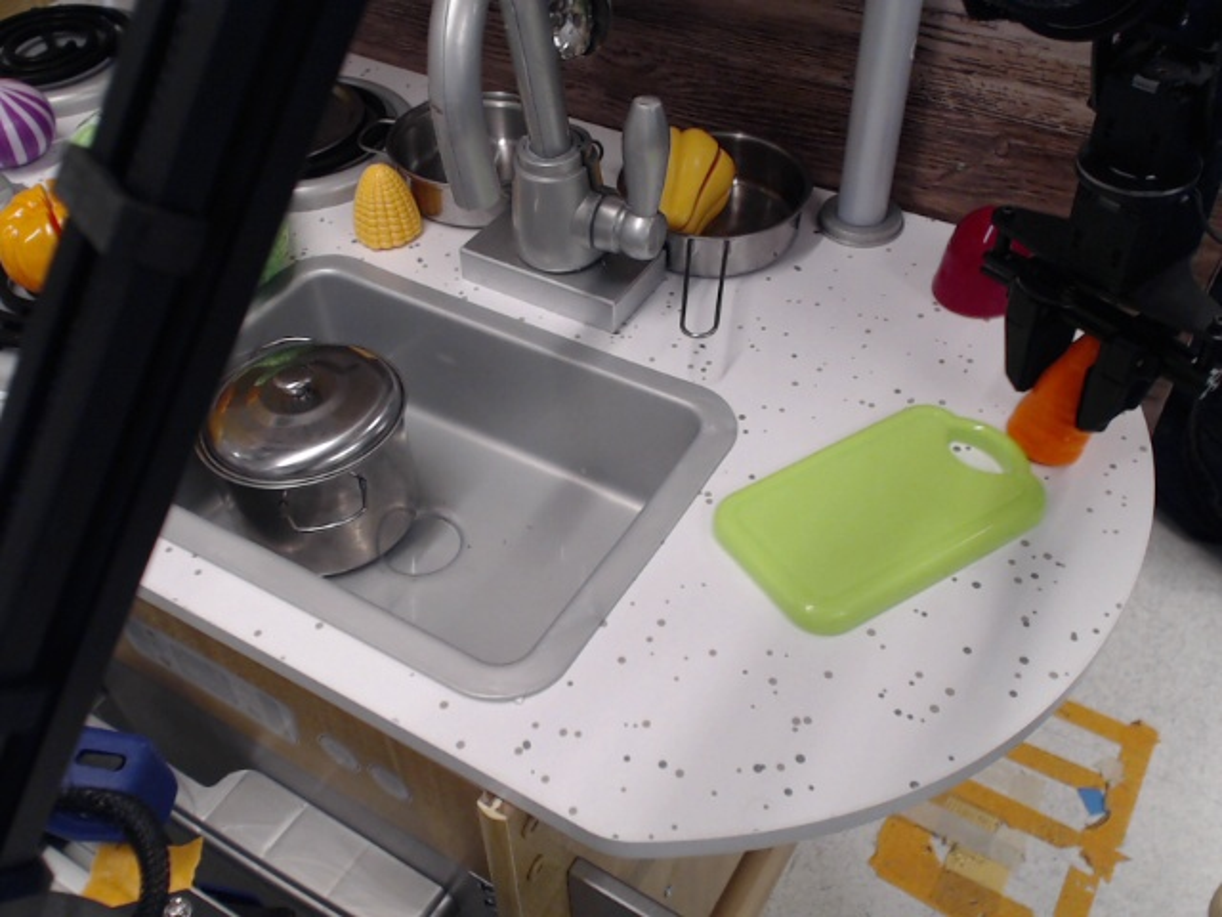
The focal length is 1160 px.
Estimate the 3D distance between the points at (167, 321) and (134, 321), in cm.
0.5
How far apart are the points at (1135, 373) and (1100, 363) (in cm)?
1.2
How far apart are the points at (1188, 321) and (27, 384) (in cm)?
37.4
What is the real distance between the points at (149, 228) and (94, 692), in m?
0.079
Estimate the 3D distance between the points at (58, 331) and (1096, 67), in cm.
34.6
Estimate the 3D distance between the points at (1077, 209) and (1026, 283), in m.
0.041
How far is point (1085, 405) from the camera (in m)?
0.452
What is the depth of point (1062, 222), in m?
0.452
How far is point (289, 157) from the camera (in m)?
0.160
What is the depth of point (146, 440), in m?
0.168
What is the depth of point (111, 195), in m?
0.155
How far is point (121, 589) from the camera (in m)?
0.179
